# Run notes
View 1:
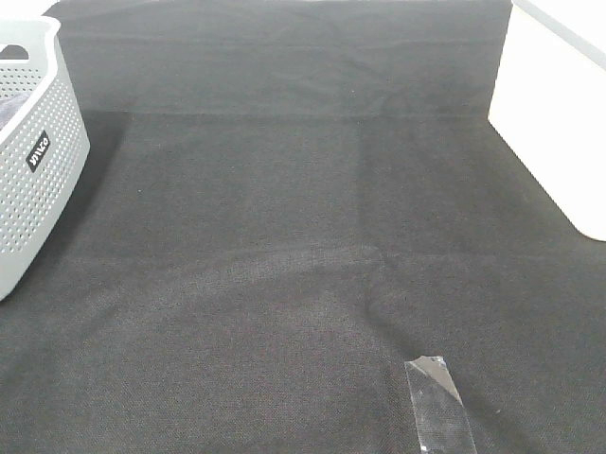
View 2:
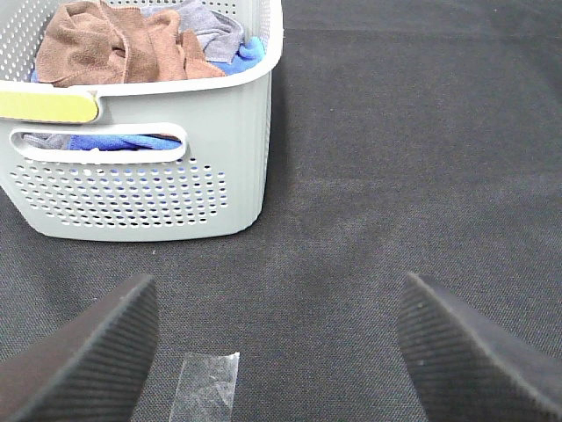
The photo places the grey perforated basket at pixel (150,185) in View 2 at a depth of 35.4 cm.
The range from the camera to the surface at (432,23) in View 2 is 72.5 cm.
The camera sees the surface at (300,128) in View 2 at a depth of 54.5 cm.
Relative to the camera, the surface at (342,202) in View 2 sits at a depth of 46.8 cm.
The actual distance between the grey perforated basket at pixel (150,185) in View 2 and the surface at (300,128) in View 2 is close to 24.4 cm.
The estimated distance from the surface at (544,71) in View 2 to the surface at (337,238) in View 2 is 44.9 cm.
